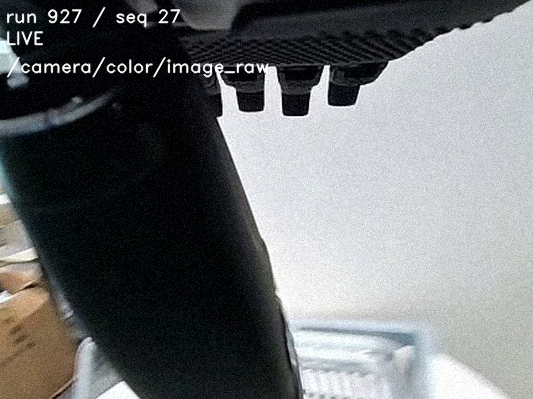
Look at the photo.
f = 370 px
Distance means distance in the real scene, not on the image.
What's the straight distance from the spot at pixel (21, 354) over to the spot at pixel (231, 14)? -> Close to 1557mm.
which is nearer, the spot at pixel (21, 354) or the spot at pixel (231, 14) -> The spot at pixel (231, 14), by the look of it.
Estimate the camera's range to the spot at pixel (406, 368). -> Roughly 391mm.
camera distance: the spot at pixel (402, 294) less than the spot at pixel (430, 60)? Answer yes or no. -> No
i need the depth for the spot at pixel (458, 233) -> Somewhere near 627mm.
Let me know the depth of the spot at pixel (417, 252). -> I'd estimate 659mm.
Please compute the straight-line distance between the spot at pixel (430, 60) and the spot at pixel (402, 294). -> Close to 409mm.
